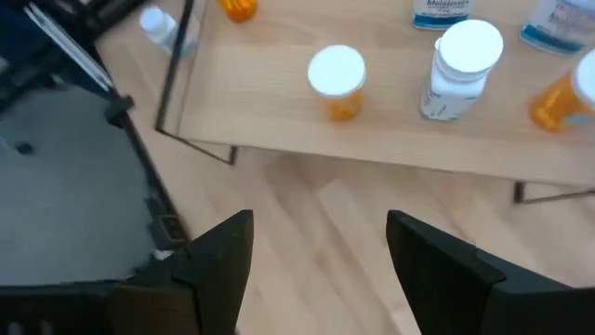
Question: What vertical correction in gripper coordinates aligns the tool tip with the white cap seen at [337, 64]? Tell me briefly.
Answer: It's 4.9 cm up.

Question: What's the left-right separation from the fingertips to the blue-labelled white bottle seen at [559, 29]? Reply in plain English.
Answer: For the blue-labelled white bottle seen at [559, 29]: 20.2 cm to the right.

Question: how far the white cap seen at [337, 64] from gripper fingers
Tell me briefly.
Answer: 16.3 cm away.

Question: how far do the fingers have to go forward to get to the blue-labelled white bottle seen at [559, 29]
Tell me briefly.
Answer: 17.0 cm or so.

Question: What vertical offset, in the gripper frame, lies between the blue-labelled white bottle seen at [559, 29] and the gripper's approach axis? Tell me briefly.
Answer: Moving 7.6 cm up aligns it.

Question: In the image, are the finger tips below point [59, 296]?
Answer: No.

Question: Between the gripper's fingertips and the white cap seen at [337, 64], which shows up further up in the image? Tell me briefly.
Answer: In the image, the white cap seen at [337, 64] appears further up.

